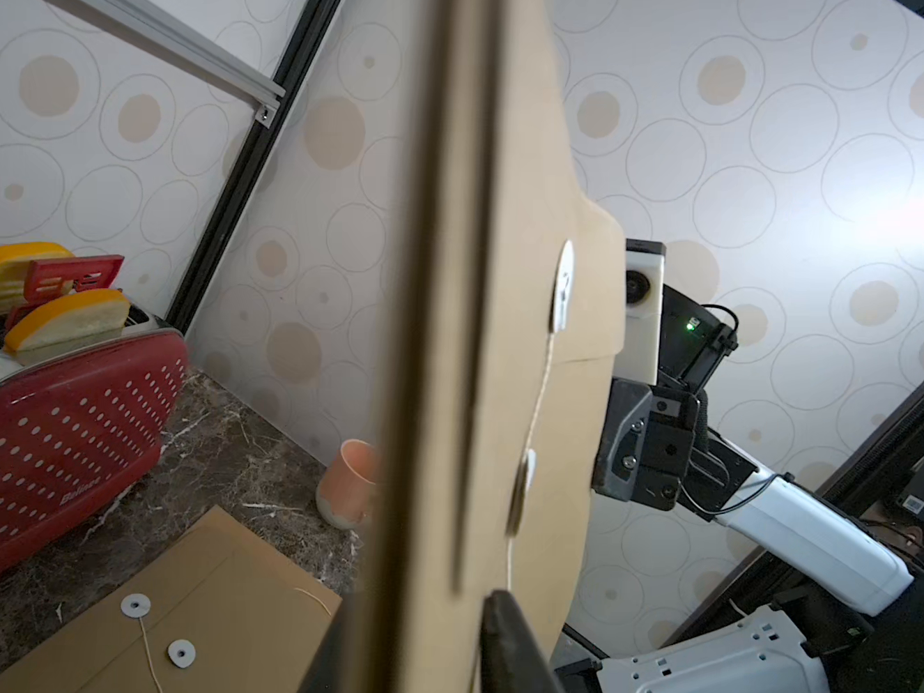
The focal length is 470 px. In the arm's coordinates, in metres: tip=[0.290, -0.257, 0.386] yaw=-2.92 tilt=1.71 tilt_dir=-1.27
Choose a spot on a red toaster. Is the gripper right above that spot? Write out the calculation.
Red toaster: pixel (15, 438)
Where the gripper would land: (426, 614)
Gap right in the picture ≈ -0.208 m
Gap up in the picture ≈ 0.225 m
Picture right, in the arm's axes = (cos(yaw), sin(yaw)) = (cos(-2.92), sin(-2.92)) = (-0.976, -0.220)
Picture up, in the arm's axes = (-sin(yaw), cos(yaw)) = (0.220, -0.976)
Move = gap right × picture right + gap up × picture up = -0.208 × (-0.976, -0.220) + 0.225 × (0.220, -0.976) = (0.253, -0.174) m
Goal = tip + move = (0.290, -0.257) + (0.253, -0.174) = (0.543, -0.431) m
Distance to move = √(0.253² + (-0.174)²) = 0.307 m
Lined up (within 0.02 m)? 0.307 ≥ 0.02, so no
